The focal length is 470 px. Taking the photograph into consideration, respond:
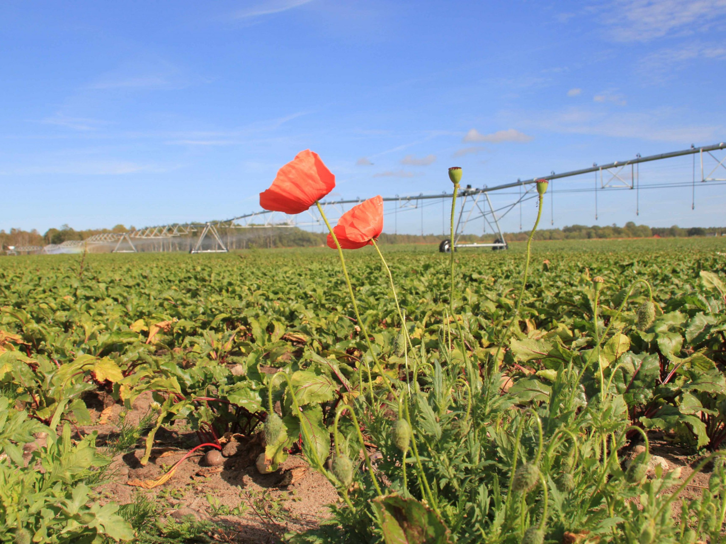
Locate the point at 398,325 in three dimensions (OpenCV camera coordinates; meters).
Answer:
(0.31, 0.46, 4.11)

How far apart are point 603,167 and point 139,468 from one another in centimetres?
3098

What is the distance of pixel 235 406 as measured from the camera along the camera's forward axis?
2625 mm

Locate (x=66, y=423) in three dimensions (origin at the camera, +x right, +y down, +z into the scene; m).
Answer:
(-1.00, 0.51, 1.57)

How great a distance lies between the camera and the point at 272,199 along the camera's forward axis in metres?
1.33

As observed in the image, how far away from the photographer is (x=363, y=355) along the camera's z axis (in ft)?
9.93

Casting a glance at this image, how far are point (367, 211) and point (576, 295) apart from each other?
11.9 feet

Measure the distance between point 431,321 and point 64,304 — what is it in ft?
14.4

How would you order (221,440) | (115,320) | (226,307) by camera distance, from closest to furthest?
(221,440) → (115,320) → (226,307)

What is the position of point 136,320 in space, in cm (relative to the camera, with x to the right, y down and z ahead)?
(-245, 52, 506)

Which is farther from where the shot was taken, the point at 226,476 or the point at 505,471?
the point at 226,476

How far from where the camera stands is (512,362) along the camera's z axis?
3045 mm

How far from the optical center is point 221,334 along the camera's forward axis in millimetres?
3895

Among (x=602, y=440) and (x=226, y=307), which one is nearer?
(x=602, y=440)

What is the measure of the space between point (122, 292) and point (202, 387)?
4986 mm

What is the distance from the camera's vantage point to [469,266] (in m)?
9.80

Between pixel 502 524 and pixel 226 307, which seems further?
pixel 226 307

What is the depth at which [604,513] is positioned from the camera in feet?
3.90

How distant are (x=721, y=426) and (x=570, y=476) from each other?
1972 mm

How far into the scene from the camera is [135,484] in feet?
7.57

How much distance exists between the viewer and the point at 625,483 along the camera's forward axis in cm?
122

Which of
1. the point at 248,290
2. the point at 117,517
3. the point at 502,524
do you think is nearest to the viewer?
the point at 502,524

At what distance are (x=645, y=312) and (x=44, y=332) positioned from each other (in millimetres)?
4200
